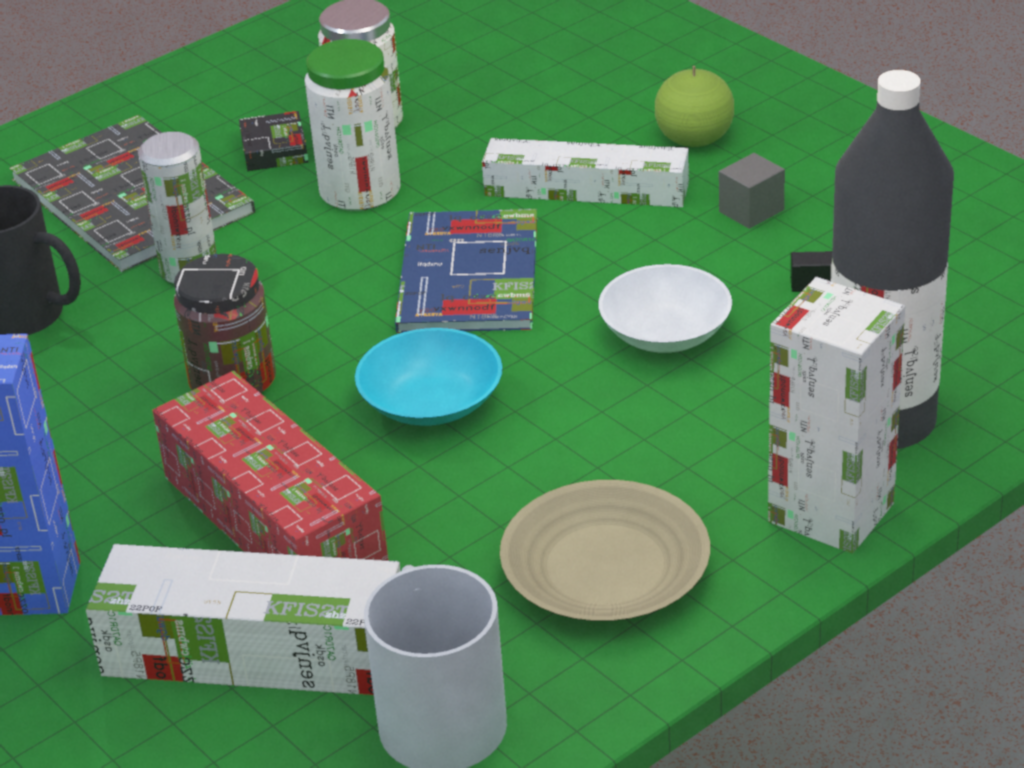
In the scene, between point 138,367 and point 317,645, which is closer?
point 317,645

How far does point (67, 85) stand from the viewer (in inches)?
144.72

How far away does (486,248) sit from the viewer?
6.718 feet

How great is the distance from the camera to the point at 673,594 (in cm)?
166.5

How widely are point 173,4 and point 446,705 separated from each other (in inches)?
100.75

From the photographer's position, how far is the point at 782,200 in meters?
2.080

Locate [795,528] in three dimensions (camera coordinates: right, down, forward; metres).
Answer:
(0.216, 0.110, 1.735)

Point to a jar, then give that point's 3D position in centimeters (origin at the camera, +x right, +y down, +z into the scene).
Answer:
(352, 124), at (-14.5, -23.5, 206.6)

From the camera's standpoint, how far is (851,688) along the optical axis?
8.236 feet

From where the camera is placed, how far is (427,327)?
6.463 ft

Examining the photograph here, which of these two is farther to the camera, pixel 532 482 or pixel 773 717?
pixel 773 717

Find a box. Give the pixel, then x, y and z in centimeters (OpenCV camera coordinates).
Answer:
(273, 141), at (-23.0, -23.4, 219.6)

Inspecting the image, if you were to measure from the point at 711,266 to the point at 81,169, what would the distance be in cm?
62.3

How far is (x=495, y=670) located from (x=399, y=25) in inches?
41.17

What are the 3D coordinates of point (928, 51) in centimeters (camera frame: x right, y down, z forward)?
(65.9, -52.6, 360.3)

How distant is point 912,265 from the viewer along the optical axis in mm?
1702

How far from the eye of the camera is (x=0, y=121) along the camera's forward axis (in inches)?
141.62

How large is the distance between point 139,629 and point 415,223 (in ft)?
1.946
